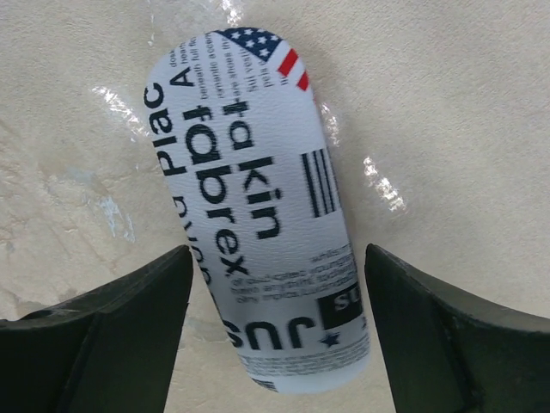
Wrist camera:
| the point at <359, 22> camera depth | 133 mm |
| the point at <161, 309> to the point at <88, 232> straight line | 83 mm |
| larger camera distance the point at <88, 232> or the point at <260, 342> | the point at <88, 232> |
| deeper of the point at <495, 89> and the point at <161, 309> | the point at <495, 89> |
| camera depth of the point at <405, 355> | 100 mm |
